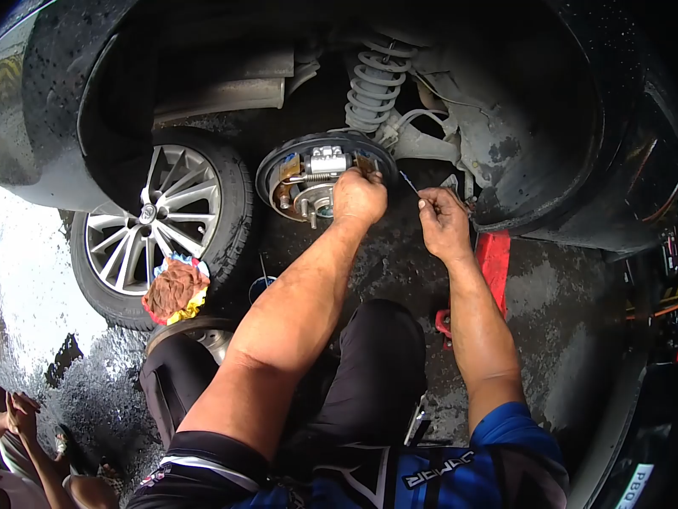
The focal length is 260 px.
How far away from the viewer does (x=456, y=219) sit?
0.353 meters

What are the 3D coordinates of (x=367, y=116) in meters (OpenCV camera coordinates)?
(0.068, -0.310, 0.528)

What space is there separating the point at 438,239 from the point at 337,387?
0.340 metres

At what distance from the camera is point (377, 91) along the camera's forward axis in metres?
0.472

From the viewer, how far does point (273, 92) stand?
451 mm

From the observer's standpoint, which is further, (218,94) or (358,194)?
(218,94)

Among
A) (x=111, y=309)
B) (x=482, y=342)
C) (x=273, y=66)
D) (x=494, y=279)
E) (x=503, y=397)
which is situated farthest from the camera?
(x=494, y=279)

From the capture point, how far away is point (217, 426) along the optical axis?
0.163m

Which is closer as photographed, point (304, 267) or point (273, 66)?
point (304, 267)

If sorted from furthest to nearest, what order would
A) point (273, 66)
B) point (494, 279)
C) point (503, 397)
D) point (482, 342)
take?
point (494, 279) > point (273, 66) > point (482, 342) > point (503, 397)

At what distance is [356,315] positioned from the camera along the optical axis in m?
0.530

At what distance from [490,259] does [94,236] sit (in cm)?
121.2

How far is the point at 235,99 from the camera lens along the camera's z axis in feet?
1.437

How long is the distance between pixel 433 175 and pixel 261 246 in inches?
30.97

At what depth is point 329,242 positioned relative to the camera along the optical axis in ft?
1.057

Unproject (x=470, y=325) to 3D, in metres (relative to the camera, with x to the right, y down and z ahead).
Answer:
(0.207, 0.108, 0.360)

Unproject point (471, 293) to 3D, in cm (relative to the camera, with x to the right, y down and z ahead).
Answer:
(20.4, 5.7, 36.1)

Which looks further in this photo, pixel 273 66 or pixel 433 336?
pixel 433 336

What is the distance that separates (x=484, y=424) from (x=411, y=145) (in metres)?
0.626

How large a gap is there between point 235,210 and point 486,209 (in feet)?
2.154

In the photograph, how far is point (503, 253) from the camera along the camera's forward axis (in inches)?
30.42

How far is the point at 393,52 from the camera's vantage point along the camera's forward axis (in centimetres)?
35.9

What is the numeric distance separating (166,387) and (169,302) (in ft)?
0.699
